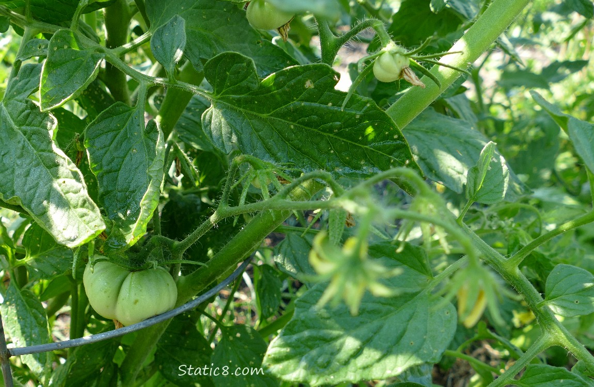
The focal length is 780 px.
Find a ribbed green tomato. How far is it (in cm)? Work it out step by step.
Position in the image: (129, 291)
Opposite edges: (85, 287), (176, 297)
Apparent span = √((176 - 85)² + (297 - 287)²) = 92 px
Physical span ≈ 5.7 cm
Depth = focal length · physical span / apparent span = 780 · 5.7 / 92 = 48.3 cm
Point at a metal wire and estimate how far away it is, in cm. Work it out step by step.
Position in the image: (130, 327)
Opposite edges: (9, 366), (253, 256)
Apparent span = √((253 - 9)² + (366 - 256)²) = 268 px
Physical span ≈ 16.5 cm
Depth = focal length · physical span / apparent span = 780 · 16.5 / 268 = 48.0 cm
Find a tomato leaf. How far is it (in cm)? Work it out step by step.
Position in the image: (299, 121)
Opposite edges: (206, 78), (411, 156)
Apparent span = √((411 - 206)² + (156 - 78)²) = 219 px
Physical span ≈ 13.2 cm
Depth = focal length · physical span / apparent span = 780 · 13.2 / 219 = 47.0 cm
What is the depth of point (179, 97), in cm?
58.4
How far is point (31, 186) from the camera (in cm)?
44.3
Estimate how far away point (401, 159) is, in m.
0.464
